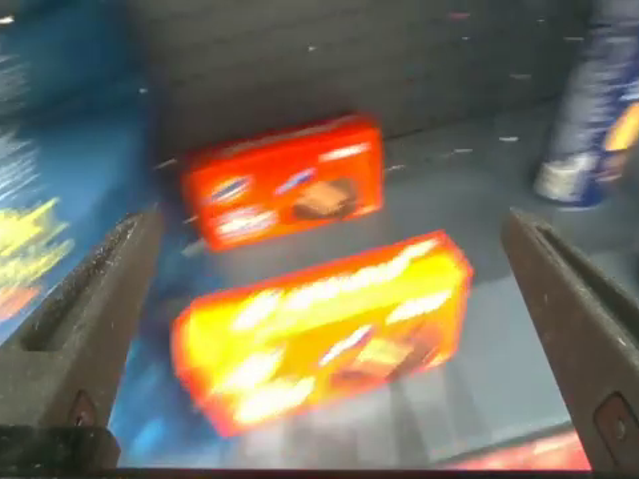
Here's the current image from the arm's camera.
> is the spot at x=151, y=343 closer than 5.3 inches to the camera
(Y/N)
N
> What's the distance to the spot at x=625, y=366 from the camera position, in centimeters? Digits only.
7.6
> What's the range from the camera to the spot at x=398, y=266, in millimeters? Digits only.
276
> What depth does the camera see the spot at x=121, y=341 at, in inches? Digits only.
3.6
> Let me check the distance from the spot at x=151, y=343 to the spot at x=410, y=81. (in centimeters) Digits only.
33.0
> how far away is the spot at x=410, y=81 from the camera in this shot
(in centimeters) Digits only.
42.9
